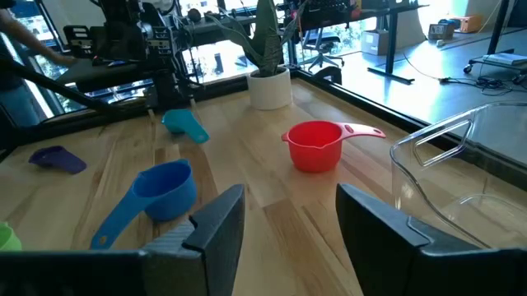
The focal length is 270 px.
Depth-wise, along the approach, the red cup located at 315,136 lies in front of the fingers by 28.7 cm.
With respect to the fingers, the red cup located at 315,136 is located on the right.
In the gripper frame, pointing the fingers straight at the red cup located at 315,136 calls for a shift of 6.1 cm to the right and 6.9 cm down.
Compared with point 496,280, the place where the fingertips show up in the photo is higher.
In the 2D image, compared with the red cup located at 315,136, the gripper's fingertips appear lower.
